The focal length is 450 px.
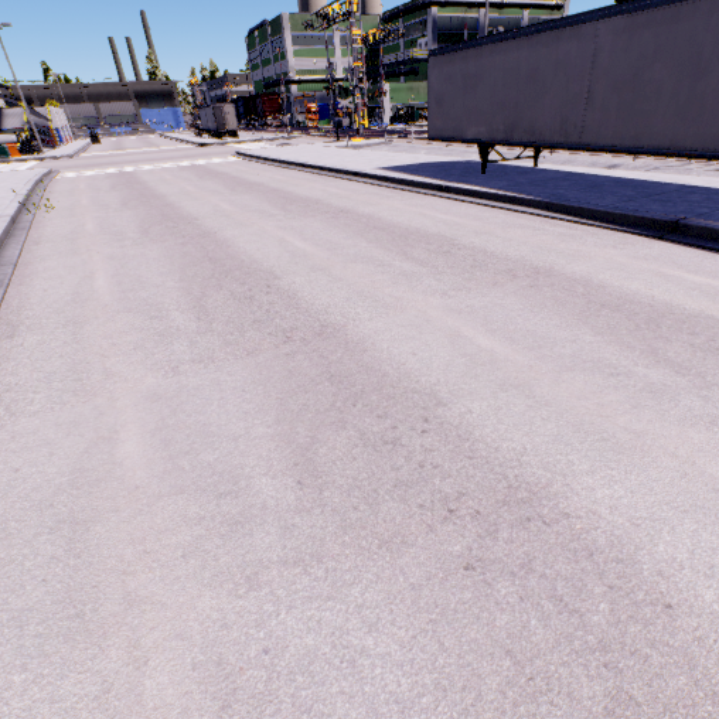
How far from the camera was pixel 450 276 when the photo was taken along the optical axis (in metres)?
7.24

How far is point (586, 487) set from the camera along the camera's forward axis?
3.09 metres

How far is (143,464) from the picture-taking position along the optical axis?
3703 mm

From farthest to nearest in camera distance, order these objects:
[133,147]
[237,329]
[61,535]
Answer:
[133,147], [237,329], [61,535]

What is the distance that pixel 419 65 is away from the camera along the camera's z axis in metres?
69.1

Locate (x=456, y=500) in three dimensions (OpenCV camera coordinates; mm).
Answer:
(678, 985, 3091)

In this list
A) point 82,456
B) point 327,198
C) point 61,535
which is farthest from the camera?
point 327,198

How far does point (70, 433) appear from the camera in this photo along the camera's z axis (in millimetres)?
4175

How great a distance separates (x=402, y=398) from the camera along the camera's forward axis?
14.0 feet

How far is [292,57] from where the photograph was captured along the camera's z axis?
239 feet

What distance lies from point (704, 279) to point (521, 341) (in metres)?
3.49

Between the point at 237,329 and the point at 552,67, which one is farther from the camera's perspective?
the point at 552,67

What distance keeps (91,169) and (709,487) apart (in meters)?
36.2

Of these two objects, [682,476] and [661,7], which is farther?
[661,7]

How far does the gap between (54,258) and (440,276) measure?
8307 millimetres

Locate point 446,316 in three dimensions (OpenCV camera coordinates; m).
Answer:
(1.14, -0.55, 5.88)

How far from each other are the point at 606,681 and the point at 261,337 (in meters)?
4.74

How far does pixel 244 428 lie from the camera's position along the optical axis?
404 centimetres

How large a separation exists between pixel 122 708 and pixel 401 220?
1056 centimetres

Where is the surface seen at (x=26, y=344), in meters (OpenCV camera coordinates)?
(-4.30, -0.18, 6.04)

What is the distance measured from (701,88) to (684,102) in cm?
36

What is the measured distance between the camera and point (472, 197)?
504 inches

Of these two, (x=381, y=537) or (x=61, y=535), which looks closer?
(x=381, y=537)
